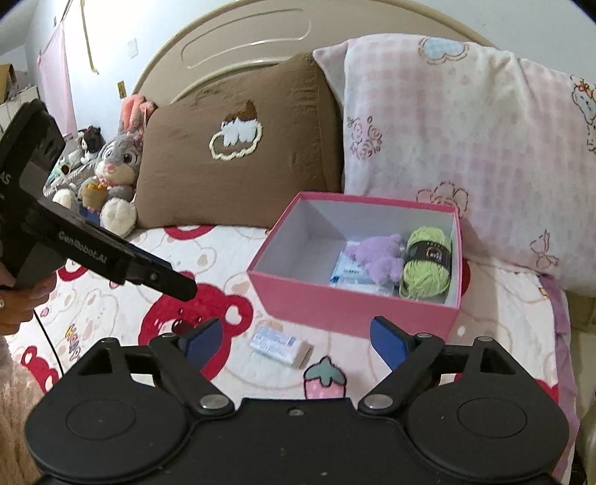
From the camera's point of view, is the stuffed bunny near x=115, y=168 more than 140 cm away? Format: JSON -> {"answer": false}
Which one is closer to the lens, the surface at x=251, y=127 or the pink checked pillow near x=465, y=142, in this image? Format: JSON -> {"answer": "pink checked pillow near x=465, y=142"}
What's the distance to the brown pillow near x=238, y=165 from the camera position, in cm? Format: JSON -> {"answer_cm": 54.8}
